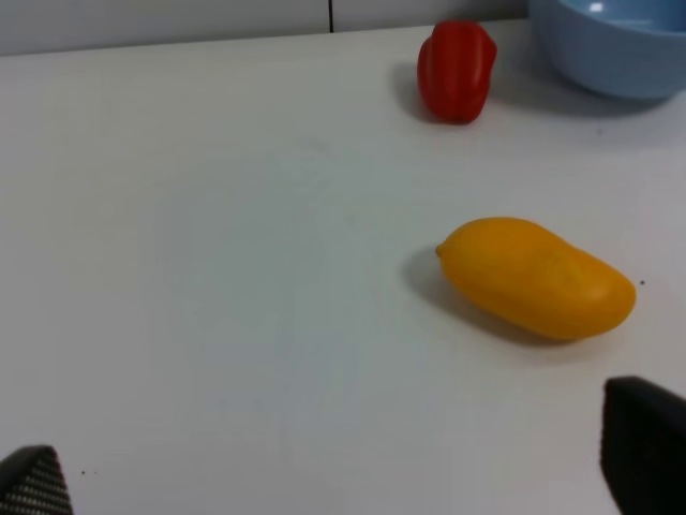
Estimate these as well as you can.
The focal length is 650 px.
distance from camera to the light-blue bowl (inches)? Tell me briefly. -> I'd say 19.6 in.
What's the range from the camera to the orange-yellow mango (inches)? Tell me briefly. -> Its depth is about 14.6 in.
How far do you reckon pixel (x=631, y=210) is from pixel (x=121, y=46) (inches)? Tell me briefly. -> Approximately 20.2 in.
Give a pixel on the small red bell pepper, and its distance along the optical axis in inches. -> (x=458, y=70), 21.0 in
